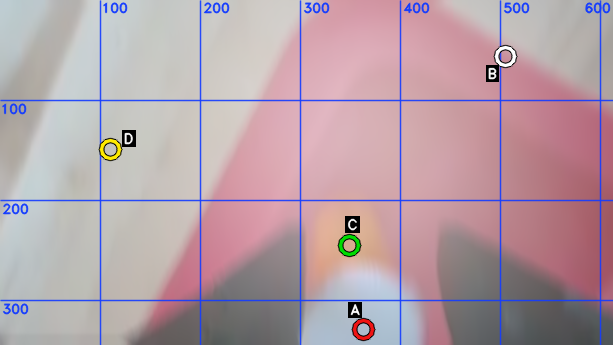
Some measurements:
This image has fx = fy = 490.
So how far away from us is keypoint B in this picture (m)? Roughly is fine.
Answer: Approx. 0.14 m
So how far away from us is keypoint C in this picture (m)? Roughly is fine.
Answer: Approx. 0.12 m
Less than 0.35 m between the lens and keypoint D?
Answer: Yes
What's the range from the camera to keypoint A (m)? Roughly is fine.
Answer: Approx. 0.10 m
